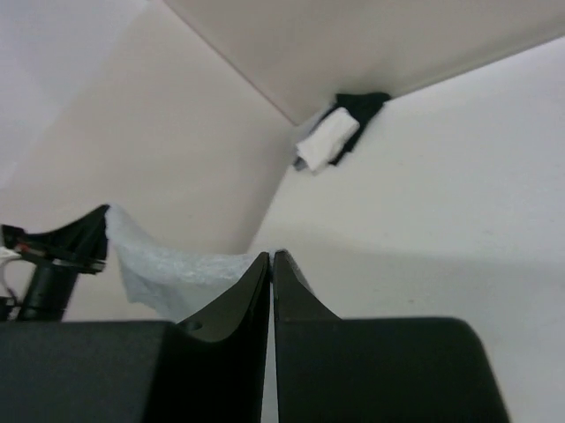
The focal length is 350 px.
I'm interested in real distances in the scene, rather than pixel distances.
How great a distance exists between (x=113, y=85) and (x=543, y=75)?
0.879 m

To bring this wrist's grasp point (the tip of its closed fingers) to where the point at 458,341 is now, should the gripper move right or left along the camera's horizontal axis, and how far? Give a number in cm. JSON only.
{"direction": "right", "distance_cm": 2.1}

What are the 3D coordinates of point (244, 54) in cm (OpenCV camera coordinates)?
(-10.9, -44.9, 96.5)

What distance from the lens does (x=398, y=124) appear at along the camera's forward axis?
30.11 inches

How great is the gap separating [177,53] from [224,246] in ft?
1.781

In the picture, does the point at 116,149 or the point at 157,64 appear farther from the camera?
the point at 157,64

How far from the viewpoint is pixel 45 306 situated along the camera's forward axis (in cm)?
45.1

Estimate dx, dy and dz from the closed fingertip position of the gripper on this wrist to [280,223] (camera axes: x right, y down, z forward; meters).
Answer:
(-0.005, 0.004, 0.764)

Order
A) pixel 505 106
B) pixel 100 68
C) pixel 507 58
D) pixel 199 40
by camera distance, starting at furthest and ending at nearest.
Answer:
pixel 199 40 → pixel 100 68 → pixel 507 58 → pixel 505 106

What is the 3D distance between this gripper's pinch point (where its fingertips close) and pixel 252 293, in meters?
0.051

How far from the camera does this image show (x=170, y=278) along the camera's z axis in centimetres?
20.3

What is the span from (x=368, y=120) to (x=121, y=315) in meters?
0.759

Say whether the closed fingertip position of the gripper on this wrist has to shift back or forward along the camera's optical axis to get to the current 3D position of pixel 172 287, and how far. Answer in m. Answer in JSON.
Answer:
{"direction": "forward", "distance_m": 0.063}

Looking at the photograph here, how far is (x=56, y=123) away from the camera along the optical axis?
0.755 m

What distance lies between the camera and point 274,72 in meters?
0.981

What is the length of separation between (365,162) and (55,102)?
699mm

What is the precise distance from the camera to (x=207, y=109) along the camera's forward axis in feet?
3.207

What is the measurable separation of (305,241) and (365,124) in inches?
12.72

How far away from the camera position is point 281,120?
1.141 m

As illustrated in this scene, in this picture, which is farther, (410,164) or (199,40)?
(199,40)

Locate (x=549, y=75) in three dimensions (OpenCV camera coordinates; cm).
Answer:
(42.2, -22.2, 54.6)

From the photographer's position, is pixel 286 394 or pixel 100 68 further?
pixel 100 68

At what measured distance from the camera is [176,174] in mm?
916

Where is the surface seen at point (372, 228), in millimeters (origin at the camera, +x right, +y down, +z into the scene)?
(168, 27, 655)

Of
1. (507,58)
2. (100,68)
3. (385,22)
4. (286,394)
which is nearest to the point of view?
(286,394)

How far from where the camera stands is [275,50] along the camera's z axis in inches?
35.65

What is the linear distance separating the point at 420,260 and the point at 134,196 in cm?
66.7
